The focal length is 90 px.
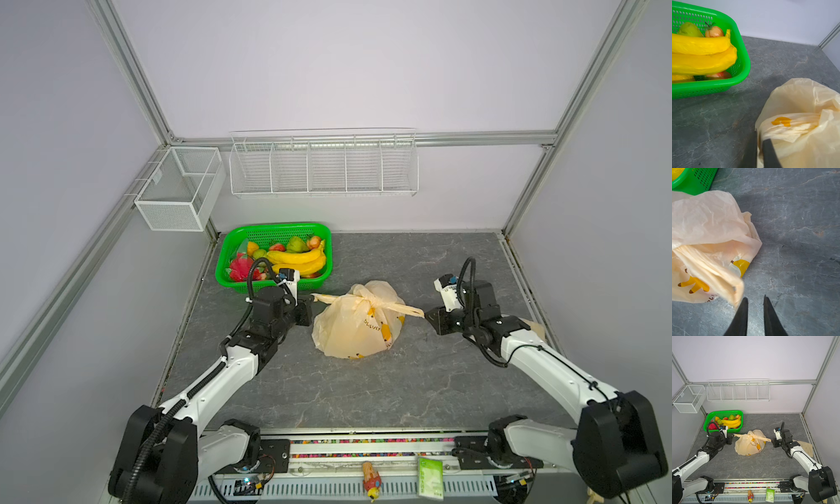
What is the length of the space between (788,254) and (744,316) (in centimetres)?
16.2

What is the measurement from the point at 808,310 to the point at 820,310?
18 mm

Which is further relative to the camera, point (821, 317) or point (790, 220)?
point (790, 220)

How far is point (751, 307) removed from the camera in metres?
0.205

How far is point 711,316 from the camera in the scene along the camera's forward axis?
228 millimetres

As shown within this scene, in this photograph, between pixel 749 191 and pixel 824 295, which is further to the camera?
pixel 749 191

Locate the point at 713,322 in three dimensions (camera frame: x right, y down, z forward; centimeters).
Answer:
(-9.9, 15.2, 22.3)

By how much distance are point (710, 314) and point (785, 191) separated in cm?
34.5

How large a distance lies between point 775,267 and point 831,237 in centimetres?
12.7

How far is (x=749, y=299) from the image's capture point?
0.688ft

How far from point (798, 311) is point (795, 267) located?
75 mm

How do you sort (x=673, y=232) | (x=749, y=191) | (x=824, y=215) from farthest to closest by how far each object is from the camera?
(x=749, y=191) → (x=824, y=215) → (x=673, y=232)

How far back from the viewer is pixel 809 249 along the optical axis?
19.6 cm

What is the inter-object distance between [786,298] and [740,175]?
36.5cm

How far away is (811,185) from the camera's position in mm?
226

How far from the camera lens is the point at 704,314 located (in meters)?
0.234

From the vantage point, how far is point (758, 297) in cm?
20.5

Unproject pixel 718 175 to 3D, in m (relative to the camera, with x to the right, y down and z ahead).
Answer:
(-0.141, -0.269, 0.346)

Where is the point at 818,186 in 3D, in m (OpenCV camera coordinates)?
(0.149, -0.147, 0.220)

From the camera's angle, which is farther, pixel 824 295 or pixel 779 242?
pixel 779 242

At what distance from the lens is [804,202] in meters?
0.221

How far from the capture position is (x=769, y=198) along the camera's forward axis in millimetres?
254

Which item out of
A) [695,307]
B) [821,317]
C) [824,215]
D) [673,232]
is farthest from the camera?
[695,307]
